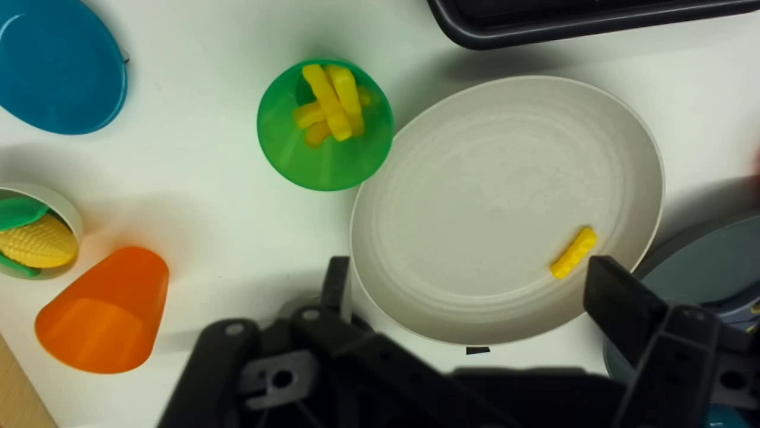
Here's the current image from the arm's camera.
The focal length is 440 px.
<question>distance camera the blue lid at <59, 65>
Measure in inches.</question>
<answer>11.3 inches</answer>
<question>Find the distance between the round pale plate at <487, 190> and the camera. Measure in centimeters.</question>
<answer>35.9 centimeters</answer>
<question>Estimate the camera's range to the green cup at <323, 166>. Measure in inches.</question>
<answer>11.3 inches</answer>
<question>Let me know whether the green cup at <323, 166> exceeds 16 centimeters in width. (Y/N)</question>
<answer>N</answer>
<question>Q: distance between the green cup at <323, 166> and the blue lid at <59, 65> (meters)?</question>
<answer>0.187 meters</answer>
